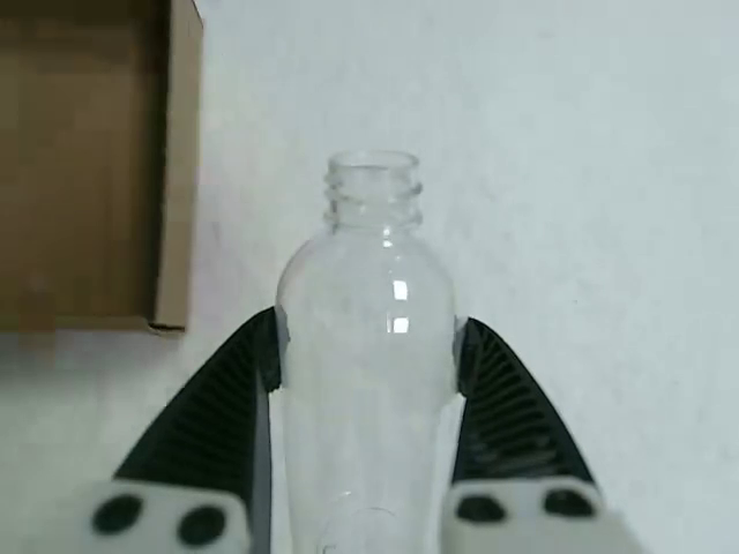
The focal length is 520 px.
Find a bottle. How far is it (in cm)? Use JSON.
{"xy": [365, 297], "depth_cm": 12.2}
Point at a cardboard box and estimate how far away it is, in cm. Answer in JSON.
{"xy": [101, 75], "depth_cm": 26.2}
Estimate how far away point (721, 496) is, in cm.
26.3
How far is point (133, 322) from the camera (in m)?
0.219
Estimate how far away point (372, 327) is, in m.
0.121
